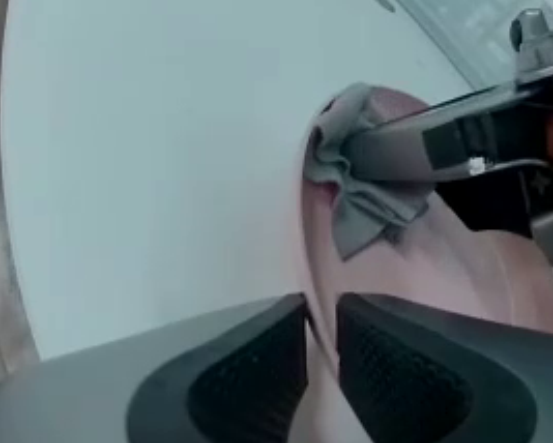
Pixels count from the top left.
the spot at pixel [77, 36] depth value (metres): 0.138
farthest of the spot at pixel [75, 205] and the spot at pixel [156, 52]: spot at pixel [156, 52]
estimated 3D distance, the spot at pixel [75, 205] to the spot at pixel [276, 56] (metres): 0.172
